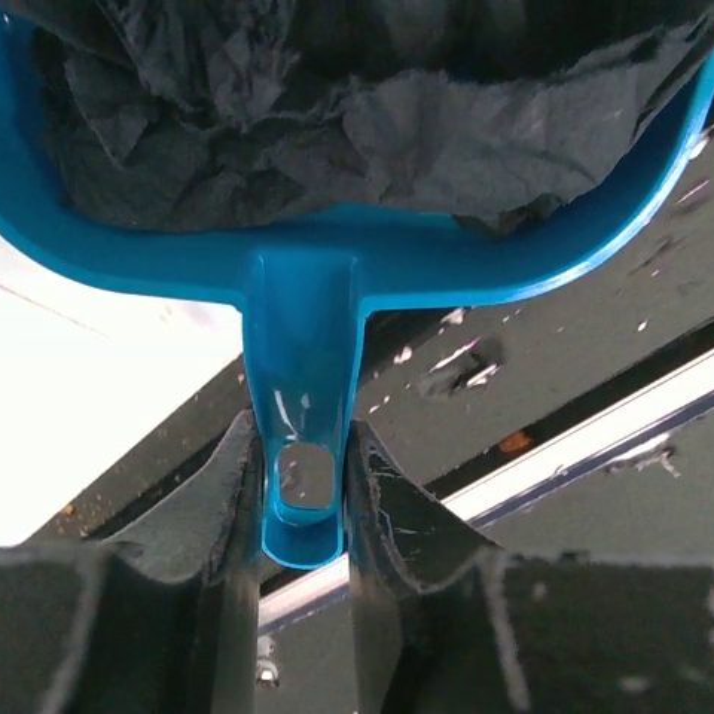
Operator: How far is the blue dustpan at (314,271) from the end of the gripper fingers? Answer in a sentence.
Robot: The distance from the fingertips to the blue dustpan at (314,271) is 5.0 cm.
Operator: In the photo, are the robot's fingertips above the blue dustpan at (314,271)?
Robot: No.
